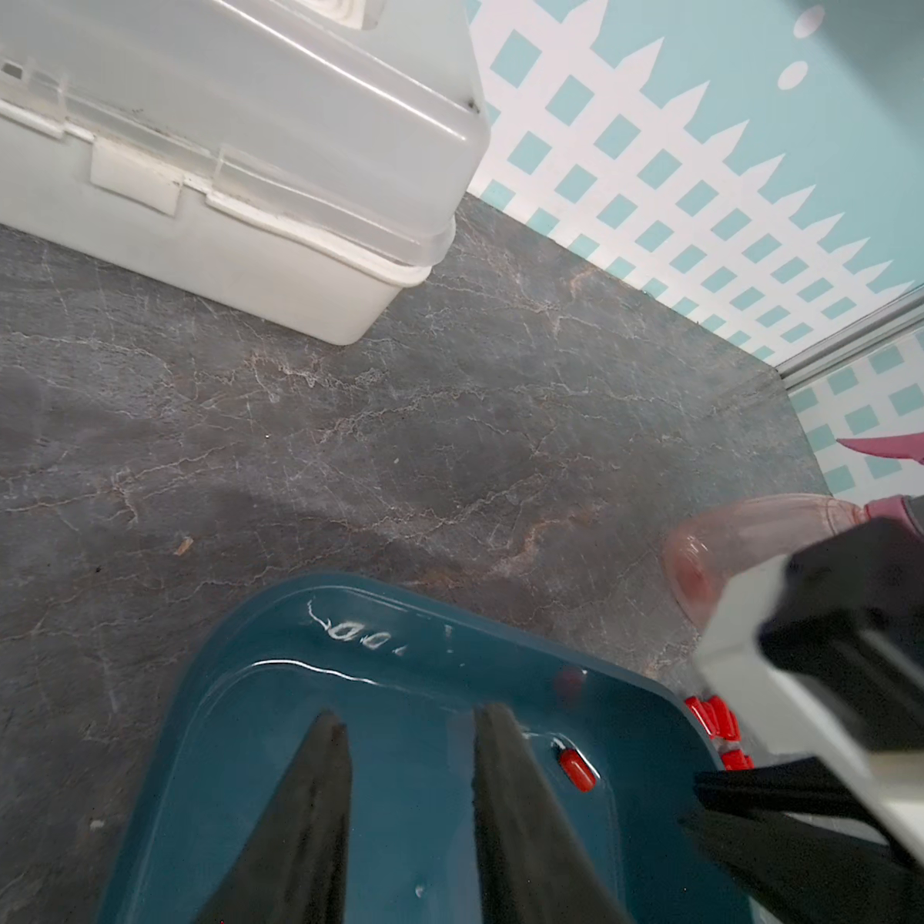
- the pink spray bottle lateral side vs the fingertips: right
- the pink spray bottle along-axis offset from fingertips (cm): 22.1
- the dark teal plastic tub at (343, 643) distance (gripper tips) (cm): 12.0
